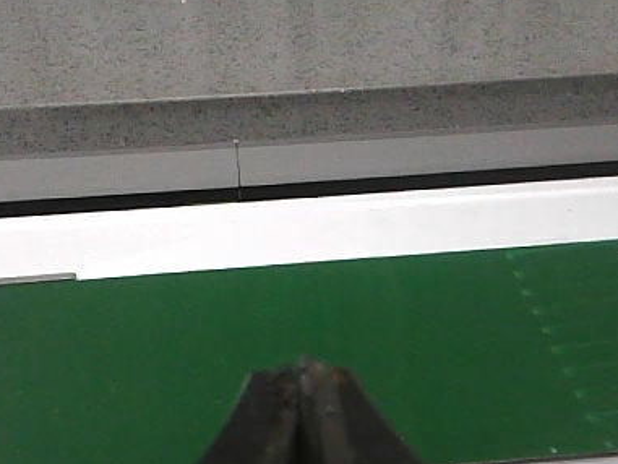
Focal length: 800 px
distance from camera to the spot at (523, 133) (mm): 634
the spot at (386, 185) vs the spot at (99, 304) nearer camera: spot at (99, 304)
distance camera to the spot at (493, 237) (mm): 602
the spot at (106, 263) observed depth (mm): 580
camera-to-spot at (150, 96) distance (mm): 582
